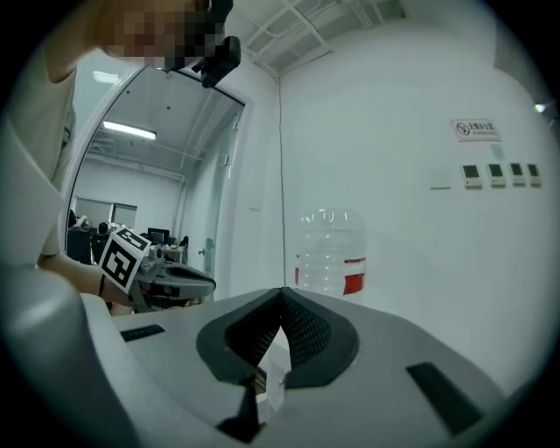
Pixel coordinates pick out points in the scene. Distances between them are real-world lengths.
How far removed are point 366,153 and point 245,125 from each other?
2.986 feet

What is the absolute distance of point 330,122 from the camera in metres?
0.661

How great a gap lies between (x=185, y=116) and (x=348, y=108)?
10.457 ft

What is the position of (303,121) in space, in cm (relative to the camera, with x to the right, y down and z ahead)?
(16.3, -75.8, 80.7)

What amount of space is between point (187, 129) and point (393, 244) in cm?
389.8

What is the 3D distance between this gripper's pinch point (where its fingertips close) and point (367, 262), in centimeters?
53.7

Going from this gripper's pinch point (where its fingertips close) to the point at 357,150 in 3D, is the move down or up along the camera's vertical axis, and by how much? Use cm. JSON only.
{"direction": "up", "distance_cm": 42.3}

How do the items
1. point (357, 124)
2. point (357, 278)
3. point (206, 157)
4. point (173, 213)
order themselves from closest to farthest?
point (357, 278) → point (357, 124) → point (206, 157) → point (173, 213)

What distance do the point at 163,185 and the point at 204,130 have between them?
7.095ft

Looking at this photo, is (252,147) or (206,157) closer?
(252,147)

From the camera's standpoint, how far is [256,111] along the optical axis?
0.963 metres

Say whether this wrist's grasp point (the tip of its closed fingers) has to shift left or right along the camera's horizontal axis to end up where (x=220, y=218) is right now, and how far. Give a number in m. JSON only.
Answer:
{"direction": "left", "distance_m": 0.369}

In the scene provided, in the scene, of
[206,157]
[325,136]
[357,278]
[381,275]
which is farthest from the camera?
[206,157]

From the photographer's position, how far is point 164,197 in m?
3.072

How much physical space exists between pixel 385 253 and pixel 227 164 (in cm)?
105.6

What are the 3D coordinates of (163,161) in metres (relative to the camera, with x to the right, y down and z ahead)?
(-3.299, -1.809, 2.778)

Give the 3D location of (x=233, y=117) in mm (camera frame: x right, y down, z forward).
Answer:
(-957, -2182, 2153)

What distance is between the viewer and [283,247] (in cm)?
79.5

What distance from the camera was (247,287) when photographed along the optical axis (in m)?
0.866

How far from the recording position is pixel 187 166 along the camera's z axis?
3.326m

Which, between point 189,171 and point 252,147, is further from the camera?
point 189,171

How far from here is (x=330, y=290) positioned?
0.349 m

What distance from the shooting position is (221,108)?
1790 mm

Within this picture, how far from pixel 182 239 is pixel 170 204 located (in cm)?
110.2

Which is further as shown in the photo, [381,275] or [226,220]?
[226,220]

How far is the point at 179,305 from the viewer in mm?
198

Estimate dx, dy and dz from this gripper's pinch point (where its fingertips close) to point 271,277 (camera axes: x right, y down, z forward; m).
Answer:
(-0.051, 0.286, 0.719)
